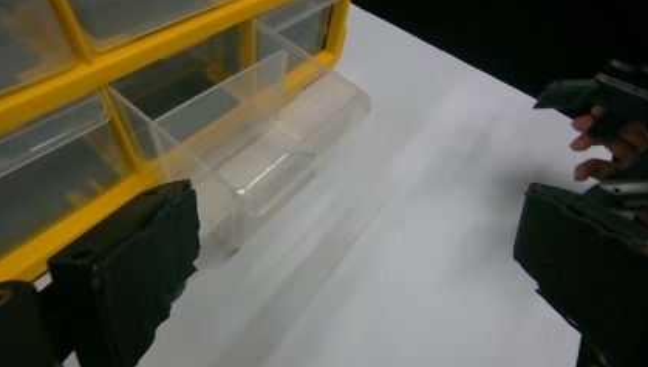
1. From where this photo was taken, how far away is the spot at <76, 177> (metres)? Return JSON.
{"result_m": 0.209}
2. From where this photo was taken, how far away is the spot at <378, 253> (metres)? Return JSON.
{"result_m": 0.273}
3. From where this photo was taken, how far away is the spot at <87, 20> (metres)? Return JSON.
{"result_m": 0.162}
